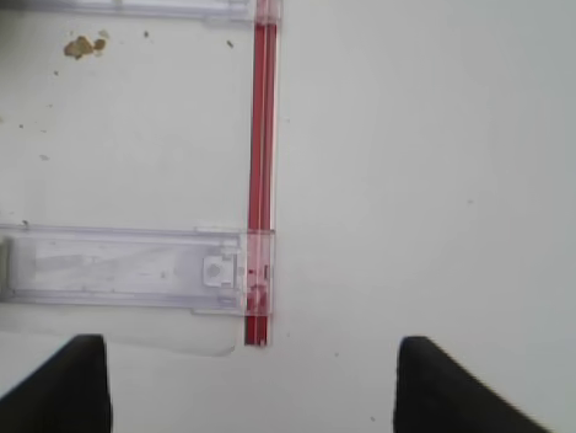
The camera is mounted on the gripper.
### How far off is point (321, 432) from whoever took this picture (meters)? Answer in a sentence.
The distance from the camera to point (321, 432) is 0.267 m.

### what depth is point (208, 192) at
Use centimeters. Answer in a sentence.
The depth of point (208, 192) is 27.1 cm.

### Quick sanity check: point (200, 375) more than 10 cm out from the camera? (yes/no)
yes

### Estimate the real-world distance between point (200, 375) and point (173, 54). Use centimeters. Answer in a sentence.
The actual distance between point (200, 375) and point (173, 54) is close to 14.6 cm.

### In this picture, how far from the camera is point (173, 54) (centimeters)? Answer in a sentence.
The camera is separated from point (173, 54) by 27.4 cm.

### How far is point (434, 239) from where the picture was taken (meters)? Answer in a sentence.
The range from the camera to point (434, 239) is 0.278 m.

